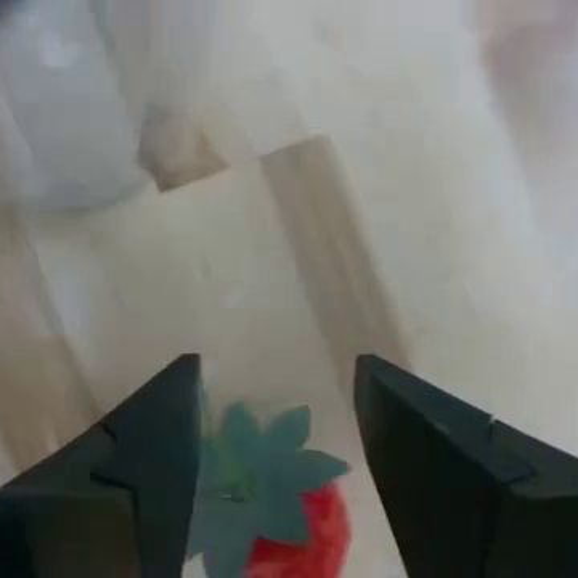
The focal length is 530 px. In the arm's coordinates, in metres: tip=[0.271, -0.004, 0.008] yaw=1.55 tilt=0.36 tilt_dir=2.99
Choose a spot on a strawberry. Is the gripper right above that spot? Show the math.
Strawberry: pixel (286, 511)
Spot straight below the gripper: (281, 364)
Gap right in the picture ≈ 0.001 m
Gap up in the picture ≈ -0.035 m
Picture right, in the arm's axes = (cos(yaw), sin(yaw)) = (cos(1.55), sin(1.55)) = (0.021, 1.000)
Picture up, in the arm's axes = (-sin(yaw), cos(yaw)) = (-1.000, 0.021)
Move = gap right · picture right + gap up · picture up = 0.001 · (0.021, 1.000) + (-0.035) · (-1.000, 0.021) = (0.035, 0.000) m
Goal = tip + move = (0.271, -0.004) + (0.035, 0.000) = (0.306, -0.004) m
Distance to move = √(0.035² + 0.000²) = 0.035 m
Lined up (within 0.02 m)? 0.035 ≥ 0.02, so no
